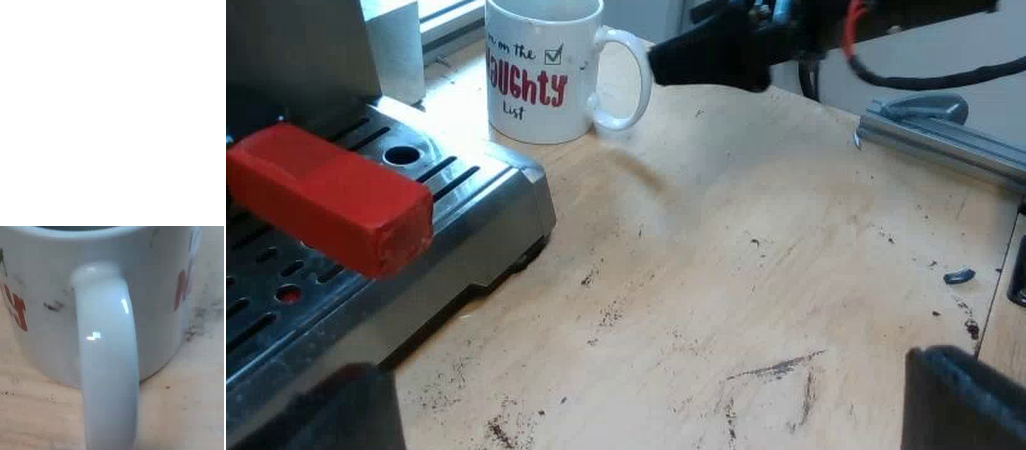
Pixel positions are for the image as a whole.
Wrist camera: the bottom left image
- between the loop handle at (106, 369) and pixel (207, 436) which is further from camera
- pixel (207, 436)
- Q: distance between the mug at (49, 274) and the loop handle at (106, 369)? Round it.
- approximately 4 cm
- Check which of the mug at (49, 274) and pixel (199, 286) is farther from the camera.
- pixel (199, 286)
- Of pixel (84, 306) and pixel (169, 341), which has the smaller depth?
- pixel (84, 306)
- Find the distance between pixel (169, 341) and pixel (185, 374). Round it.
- approximately 2 cm
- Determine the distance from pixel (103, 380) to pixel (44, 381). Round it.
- approximately 9 cm
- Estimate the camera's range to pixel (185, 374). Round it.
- approximately 24 cm
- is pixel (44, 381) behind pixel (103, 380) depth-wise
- yep
